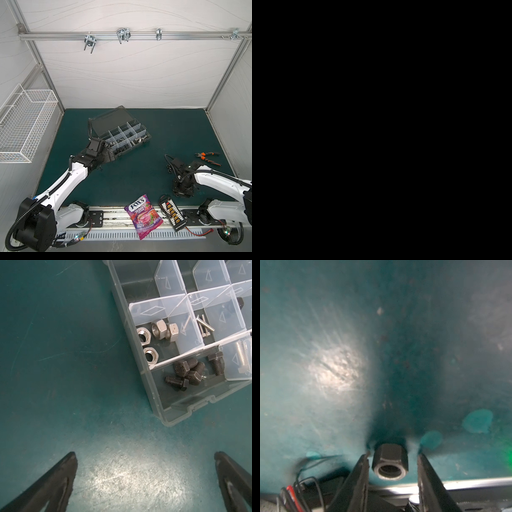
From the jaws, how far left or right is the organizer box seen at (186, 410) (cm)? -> right by 5.1 centimetres
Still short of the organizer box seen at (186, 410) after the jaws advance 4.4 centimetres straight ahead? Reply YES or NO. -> YES
